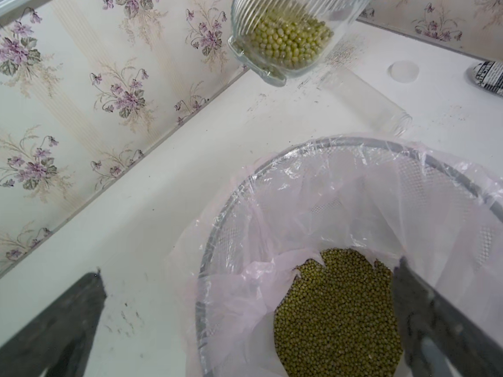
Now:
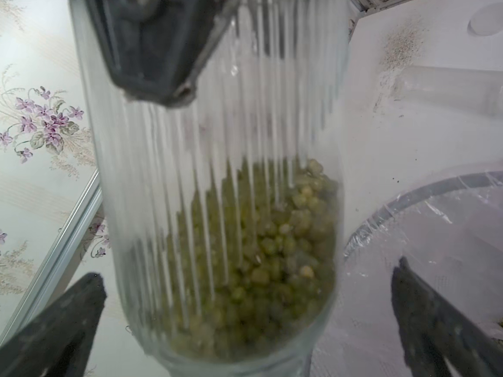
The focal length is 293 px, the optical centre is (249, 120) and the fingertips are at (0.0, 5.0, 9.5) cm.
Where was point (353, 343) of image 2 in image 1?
[259, 217]
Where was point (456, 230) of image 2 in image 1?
[359, 173]
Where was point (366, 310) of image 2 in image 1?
[277, 200]
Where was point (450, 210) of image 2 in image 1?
[372, 157]
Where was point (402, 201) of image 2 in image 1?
[342, 140]
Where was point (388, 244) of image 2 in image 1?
[314, 163]
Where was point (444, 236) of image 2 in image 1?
[353, 173]
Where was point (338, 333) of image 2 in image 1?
[254, 202]
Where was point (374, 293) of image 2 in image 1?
[288, 191]
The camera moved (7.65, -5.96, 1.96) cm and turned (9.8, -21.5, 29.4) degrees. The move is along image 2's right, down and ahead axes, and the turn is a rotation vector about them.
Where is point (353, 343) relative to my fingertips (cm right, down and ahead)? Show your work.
Match in image 1: (259, 217)
Lens distortion: small
Without the rotation = (259, 217) rotated by (-9.8, 21.5, -29.4) degrees = (450, 238)
Parallax in y = 238 − 343 = -105 px
Pixels from centre = 238 − 120 = 118 px
Depth = (focal length × move down − pixels from centre × move ahead) ÷ parallax = (293 × (-5.96) − 118 × 1.96) ÷ (-105) = (-1746.28 − 231.28) ÷ (-105) = -1977.56 ÷ (-105) = 18.8 cm
Right of the camera ≈ 6.7 cm
Down from the camera ≈ 13.5 cm
From the fingertips = (right, down, depth) − fingertips = (6.7, 13.5, 18.8) − (0.0, 5.0, 9.5) = (6.7, 8.5, 9.3) cm
Between the fingers? no
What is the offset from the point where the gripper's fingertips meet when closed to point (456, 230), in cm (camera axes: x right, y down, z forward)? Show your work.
Match in image 1: (359, 173)
Lens distortion: small
Without the rotation = (359, 173) rotated by (-9.8, 21.5, -29.4) degrees = (548, 132)
Parallax in y = 132 − 230 = -98 px
Pixels from centre = 132 − 120 = 12 px
Depth = (focal length × move down − pixels from centre × move ahead) ÷ parallax = (293 × (-5.96) − 12 × 1.96) ÷ (-98) = (-1746.28 − 23.52) ÷ (-98) = -1769.8 ÷ (-98) = 18.1 cm
Right of the camera ≈ 12.8 cm
Down from the camera ≈ 6.4 cm
From the fingertips = (right, down, depth) − fingertips = (12.8, 6.4, 18.1) − (0.0, 5.0, 9.5) = (12.8, 1.4, 8.6) cm
Between the fingers? no
